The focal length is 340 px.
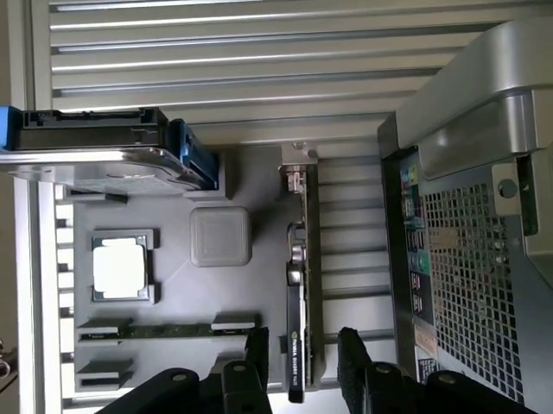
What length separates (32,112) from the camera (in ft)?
0.51

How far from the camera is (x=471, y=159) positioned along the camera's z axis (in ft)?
0.61

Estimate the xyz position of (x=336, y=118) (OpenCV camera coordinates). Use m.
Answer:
(0.056, -0.086, 0.314)

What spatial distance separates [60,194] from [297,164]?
0.24m

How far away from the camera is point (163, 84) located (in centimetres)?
31.5

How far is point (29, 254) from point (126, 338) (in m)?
0.13

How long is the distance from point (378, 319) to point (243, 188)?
17.0 cm

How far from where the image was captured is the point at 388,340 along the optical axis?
11.94 inches

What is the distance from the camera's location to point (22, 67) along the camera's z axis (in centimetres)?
31.4

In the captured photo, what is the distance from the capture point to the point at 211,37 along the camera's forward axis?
31.7 centimetres

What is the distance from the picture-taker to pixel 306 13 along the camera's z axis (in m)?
0.32

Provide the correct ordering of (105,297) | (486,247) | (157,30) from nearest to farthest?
(486,247), (105,297), (157,30)

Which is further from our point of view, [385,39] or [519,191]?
[385,39]

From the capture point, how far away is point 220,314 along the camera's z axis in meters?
0.30

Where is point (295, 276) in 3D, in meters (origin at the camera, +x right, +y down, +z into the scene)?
(0.013, 0.044, 0.228)

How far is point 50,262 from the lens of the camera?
306mm

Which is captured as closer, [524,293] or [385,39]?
[524,293]

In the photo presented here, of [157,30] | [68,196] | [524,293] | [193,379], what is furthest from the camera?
[157,30]

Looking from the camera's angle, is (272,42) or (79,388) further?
(272,42)

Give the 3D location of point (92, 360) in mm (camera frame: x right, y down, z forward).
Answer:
(-159, 130, 293)

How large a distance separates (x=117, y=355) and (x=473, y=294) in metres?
0.28

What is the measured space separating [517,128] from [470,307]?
0.365 ft

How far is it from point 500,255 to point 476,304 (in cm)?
4.3
